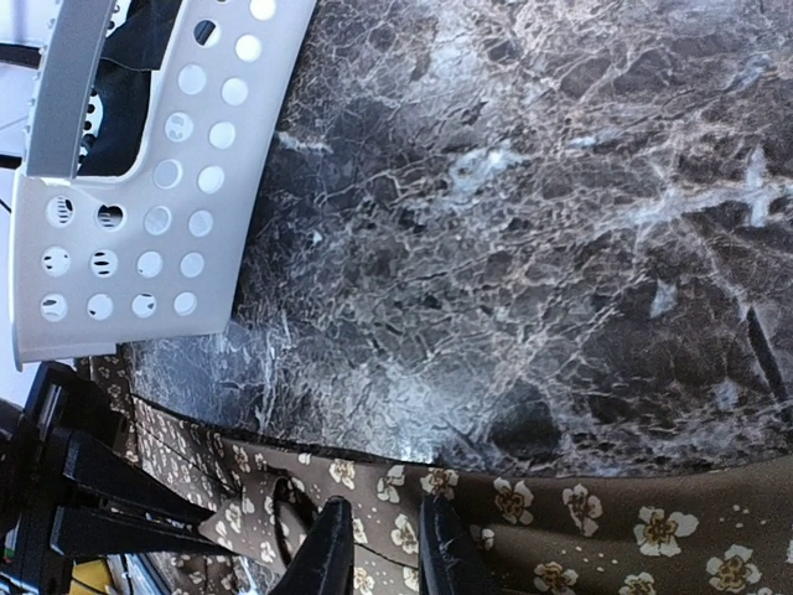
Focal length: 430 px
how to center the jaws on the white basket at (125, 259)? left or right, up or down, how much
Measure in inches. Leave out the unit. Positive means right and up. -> [-3.2, +1.9]
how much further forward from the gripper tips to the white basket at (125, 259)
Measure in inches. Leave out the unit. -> 1.8
